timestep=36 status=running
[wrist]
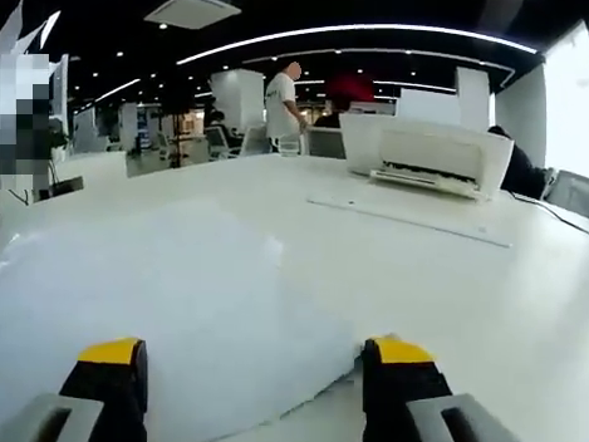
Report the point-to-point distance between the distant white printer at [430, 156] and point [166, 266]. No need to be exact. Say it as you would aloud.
five hundred eighty-five millimetres
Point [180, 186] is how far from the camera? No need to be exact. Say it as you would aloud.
four hundred fifty millimetres
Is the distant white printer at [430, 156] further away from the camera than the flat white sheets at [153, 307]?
yes
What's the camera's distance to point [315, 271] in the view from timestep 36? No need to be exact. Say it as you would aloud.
one hundred ninety-three millimetres
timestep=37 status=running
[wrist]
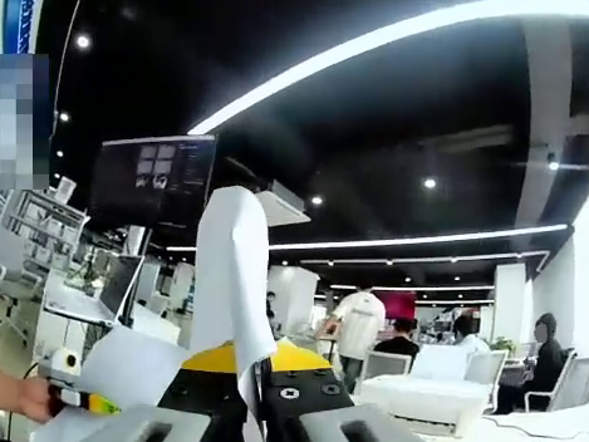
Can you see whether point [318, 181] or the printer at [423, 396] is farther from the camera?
point [318, 181]
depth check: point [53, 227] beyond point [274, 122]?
yes
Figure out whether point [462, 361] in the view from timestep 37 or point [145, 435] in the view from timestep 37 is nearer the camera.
point [145, 435] in the view from timestep 37
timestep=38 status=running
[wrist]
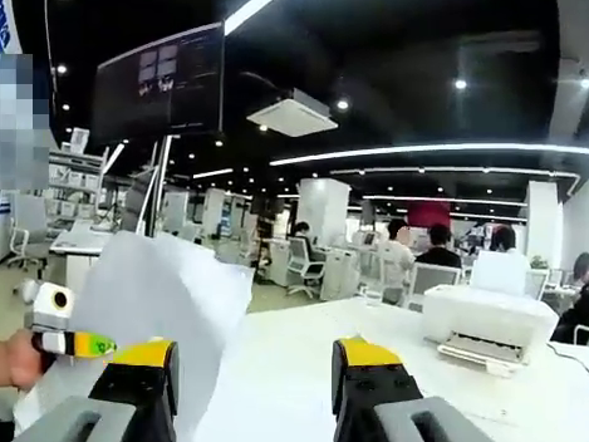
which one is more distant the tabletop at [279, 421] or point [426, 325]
point [426, 325]
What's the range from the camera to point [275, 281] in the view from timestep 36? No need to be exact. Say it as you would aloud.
one hundred seventy-seven millimetres
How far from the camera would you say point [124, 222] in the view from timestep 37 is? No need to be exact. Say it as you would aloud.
eight hundred thirty-eight millimetres
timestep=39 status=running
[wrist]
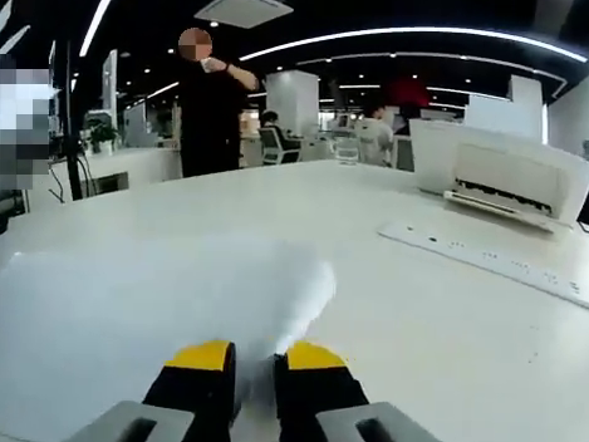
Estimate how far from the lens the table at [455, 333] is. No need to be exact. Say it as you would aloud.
one hundred twenty-eight millimetres
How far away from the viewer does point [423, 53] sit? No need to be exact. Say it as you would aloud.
three thousand seven hundred forty-eight millimetres
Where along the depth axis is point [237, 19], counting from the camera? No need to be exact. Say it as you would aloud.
two thousand six hundred twenty-six millimetres
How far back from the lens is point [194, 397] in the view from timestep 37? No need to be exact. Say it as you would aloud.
sixty-three millimetres
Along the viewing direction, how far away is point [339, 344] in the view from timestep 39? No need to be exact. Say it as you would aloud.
one hundred twenty-six millimetres
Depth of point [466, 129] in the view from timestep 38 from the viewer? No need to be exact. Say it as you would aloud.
three thousand one hundred fifty-five millimetres
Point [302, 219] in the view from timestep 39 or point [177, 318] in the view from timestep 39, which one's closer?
point [177, 318] in the view from timestep 39
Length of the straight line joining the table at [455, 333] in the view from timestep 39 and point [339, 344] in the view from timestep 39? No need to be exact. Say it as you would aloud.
seventy-five millimetres
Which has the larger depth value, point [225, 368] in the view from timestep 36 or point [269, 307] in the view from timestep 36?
point [269, 307] in the view from timestep 36
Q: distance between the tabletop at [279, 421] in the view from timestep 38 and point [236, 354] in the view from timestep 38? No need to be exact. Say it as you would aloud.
two hundred two millimetres
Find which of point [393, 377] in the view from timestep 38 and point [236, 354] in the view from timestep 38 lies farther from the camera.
point [236, 354] in the view from timestep 38
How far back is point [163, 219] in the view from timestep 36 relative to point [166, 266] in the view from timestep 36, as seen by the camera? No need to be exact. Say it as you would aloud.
one hundred one millimetres
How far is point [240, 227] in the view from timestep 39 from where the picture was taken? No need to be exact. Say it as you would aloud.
two hundred seventy-eight millimetres
